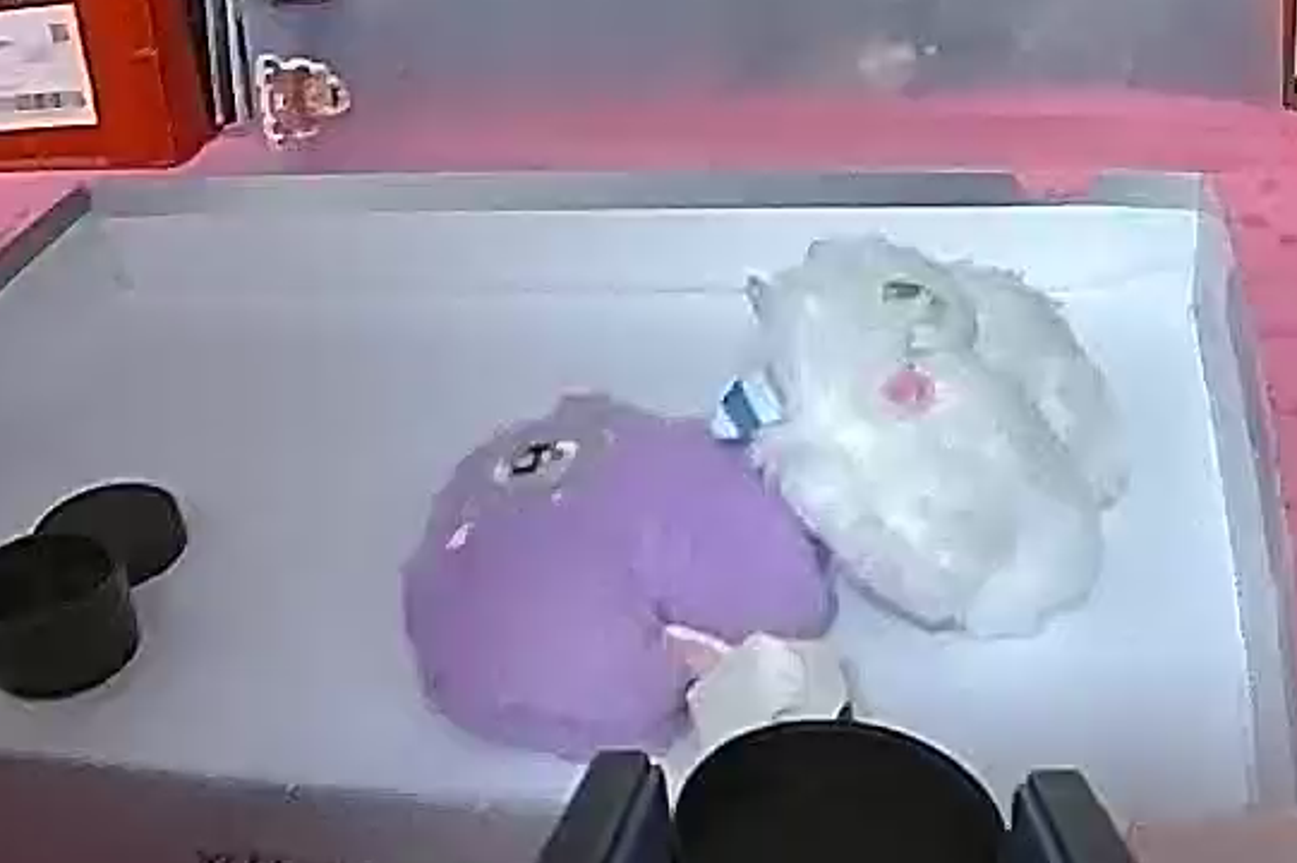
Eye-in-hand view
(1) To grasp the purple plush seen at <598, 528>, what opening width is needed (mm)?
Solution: 68 millimetres
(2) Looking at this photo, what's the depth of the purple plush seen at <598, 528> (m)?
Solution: 0.299 metres
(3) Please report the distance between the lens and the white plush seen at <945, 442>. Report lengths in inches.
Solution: 11.7 inches
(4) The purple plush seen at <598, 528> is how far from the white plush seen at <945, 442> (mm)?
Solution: 60 millimetres
